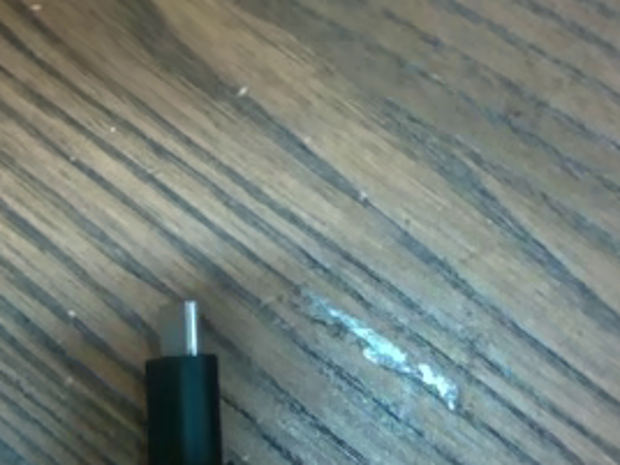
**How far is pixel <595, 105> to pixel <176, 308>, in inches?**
2.9 inches

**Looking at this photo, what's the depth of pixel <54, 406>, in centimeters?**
Roughly 10.0 centimeters from the viewpoint.

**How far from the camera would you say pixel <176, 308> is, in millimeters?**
106 millimeters or so.

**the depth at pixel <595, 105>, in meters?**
Looks like 0.126 meters.

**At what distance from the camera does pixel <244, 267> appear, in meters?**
I'd say 0.110 meters.

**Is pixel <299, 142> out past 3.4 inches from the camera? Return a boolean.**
true

